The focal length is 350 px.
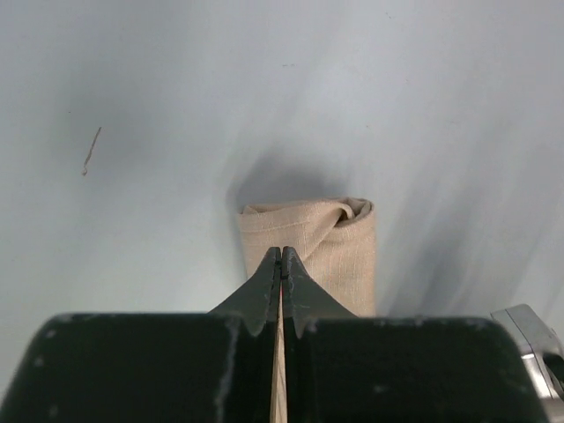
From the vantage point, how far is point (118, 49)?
16.5 centimetres

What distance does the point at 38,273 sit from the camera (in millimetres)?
172

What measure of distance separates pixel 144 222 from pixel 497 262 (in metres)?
0.301

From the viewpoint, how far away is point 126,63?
167 mm

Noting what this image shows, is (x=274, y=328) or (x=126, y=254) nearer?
(x=274, y=328)

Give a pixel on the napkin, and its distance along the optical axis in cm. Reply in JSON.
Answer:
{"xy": [310, 231], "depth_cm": 18.1}

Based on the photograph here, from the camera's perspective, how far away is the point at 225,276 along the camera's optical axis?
8.30 inches

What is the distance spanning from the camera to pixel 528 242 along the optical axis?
322 mm

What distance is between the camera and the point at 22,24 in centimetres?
14.9

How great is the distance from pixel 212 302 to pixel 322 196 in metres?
0.097

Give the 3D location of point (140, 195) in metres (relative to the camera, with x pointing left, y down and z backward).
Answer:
(0.077, -0.009, -0.183)

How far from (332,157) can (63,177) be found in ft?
0.495

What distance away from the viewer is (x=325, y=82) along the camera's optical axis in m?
0.210

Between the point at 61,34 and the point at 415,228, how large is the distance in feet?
0.811

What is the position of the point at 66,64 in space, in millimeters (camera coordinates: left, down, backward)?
(102, -69, -158)

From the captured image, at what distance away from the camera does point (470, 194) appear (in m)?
0.277

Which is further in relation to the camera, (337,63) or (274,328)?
(337,63)

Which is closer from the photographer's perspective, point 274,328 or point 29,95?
point 274,328
